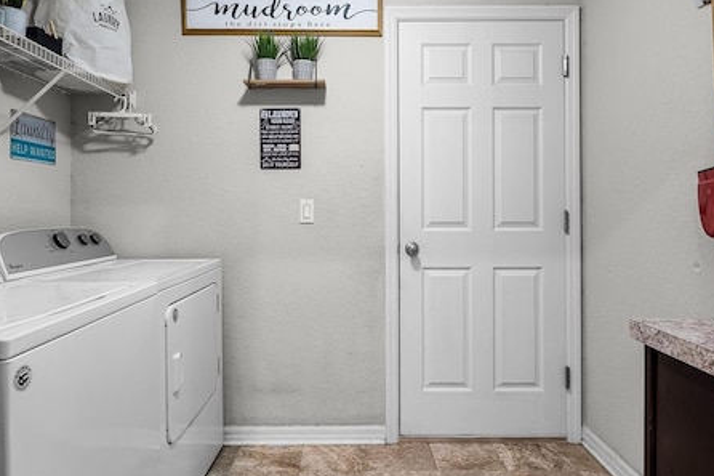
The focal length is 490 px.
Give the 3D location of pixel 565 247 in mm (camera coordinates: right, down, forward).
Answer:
(1042, 42, 2478)

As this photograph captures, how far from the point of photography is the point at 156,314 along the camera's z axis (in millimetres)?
1605

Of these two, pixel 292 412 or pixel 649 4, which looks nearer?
pixel 649 4

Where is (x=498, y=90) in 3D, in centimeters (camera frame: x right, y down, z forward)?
(71, -74, 242)

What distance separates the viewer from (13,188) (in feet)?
6.44

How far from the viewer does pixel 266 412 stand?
2504 millimetres

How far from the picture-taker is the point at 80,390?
115 centimetres

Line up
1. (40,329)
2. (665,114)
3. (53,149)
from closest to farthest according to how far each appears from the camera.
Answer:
(40,329), (665,114), (53,149)

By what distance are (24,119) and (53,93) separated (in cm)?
28

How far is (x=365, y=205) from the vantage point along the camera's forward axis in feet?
8.08

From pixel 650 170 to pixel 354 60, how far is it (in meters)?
1.40

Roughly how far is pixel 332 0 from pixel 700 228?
185 centimetres

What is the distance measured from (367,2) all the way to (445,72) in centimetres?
52

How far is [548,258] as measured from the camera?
8.14 ft

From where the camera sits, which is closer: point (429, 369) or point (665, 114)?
point (665, 114)

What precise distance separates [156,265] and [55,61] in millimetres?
875

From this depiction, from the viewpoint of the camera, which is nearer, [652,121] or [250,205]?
[652,121]

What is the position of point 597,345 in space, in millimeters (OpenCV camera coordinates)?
(1125, 495, 2352)

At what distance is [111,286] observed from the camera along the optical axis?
58.6 inches

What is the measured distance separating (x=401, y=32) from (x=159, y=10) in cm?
121

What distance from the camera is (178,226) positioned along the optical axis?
96.2 inches

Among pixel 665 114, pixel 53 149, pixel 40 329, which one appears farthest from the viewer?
pixel 53 149

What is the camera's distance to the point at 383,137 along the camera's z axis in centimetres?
243
